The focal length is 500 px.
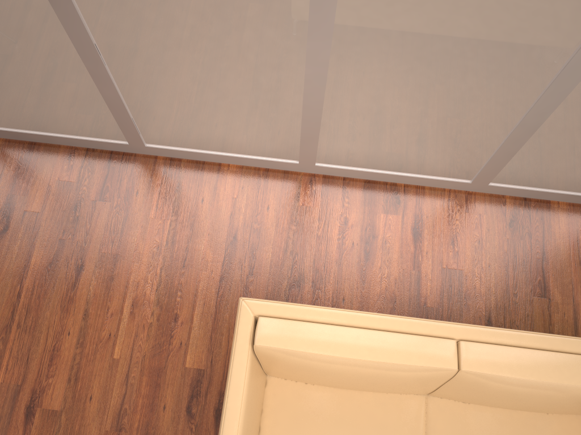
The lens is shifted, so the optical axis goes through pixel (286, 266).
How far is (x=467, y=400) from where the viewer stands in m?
2.21

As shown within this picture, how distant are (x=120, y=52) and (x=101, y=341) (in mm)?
1500

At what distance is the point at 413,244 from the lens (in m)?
2.96

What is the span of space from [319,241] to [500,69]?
1320mm

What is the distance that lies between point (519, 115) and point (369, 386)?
1.41m

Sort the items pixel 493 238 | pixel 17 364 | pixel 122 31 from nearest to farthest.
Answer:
pixel 122 31 → pixel 17 364 → pixel 493 238

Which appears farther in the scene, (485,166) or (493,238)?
(493,238)

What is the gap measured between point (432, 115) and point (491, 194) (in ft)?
3.03

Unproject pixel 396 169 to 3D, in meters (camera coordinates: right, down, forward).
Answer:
(0.64, -0.56, 2.91)

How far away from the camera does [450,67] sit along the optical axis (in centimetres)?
205

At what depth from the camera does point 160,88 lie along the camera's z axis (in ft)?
7.96

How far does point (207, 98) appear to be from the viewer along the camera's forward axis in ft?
8.08

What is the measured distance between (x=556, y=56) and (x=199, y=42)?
1.42 meters

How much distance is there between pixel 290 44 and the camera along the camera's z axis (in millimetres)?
2038

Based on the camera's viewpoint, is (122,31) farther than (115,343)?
No

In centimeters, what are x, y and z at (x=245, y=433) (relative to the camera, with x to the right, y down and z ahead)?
(-16, 66, 197)

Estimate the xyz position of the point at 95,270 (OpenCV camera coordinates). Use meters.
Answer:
(-1.11, 0.03, 2.89)

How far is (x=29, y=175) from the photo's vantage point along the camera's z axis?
3060 millimetres

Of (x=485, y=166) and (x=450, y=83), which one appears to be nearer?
(x=450, y=83)

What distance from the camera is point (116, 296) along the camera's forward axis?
2.85m

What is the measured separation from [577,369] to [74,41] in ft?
8.09

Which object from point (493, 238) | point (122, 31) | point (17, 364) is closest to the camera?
point (122, 31)

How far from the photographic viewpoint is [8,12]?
206cm
